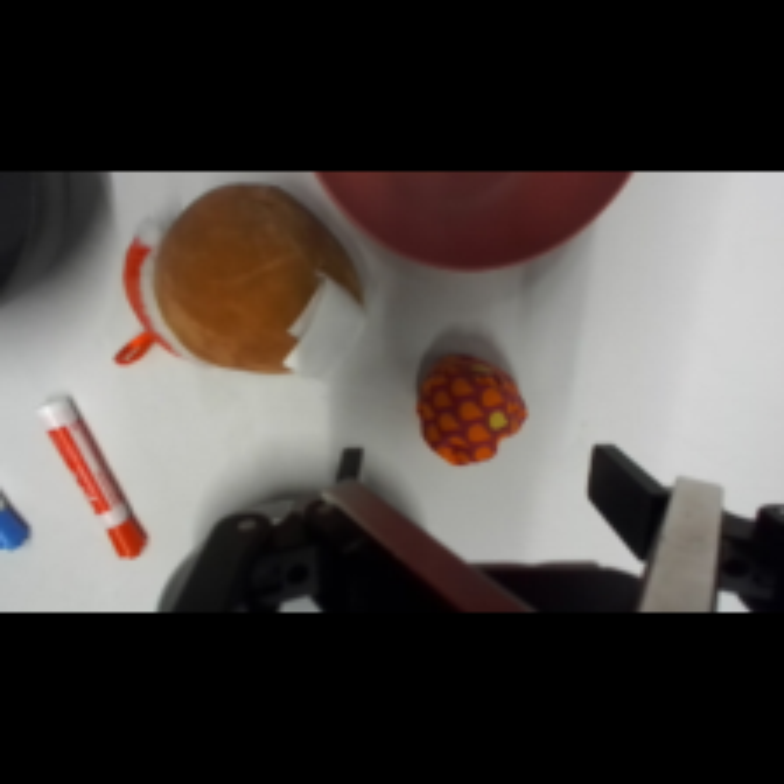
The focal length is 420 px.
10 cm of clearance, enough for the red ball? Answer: yes
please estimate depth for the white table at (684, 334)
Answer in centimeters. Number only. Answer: 27.8
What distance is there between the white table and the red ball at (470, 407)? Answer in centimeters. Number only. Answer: 16.4
